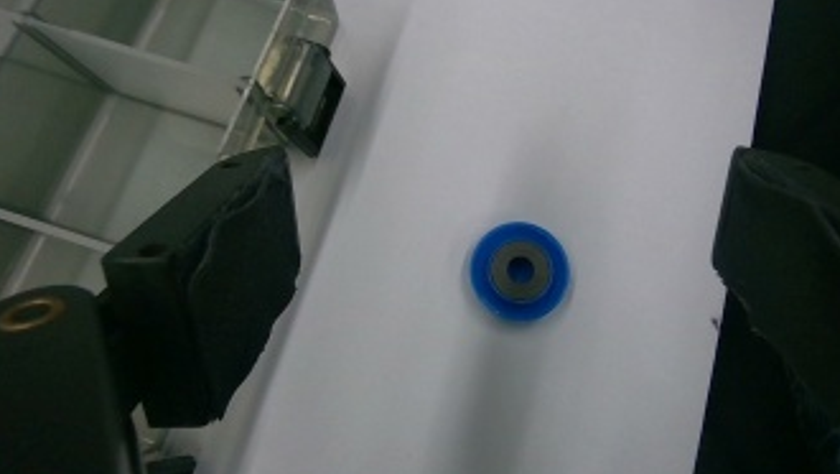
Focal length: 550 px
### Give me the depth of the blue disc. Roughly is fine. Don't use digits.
seventeen centimetres

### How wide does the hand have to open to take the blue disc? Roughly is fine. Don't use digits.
three centimetres

